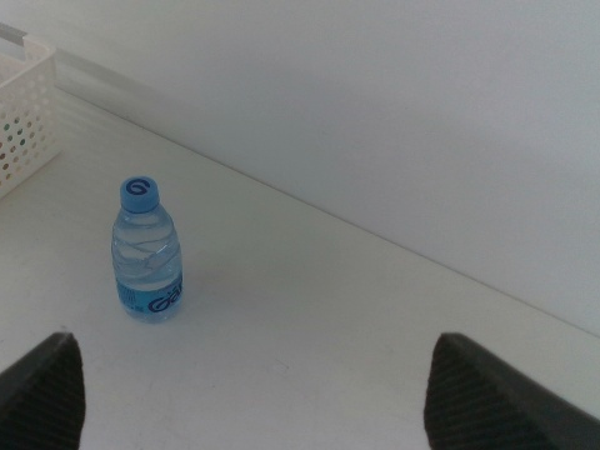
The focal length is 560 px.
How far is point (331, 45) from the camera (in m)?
0.55
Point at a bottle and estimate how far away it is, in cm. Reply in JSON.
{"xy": [145, 245], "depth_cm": 48.8}
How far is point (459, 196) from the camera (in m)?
0.57
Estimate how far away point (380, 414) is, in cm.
51.0
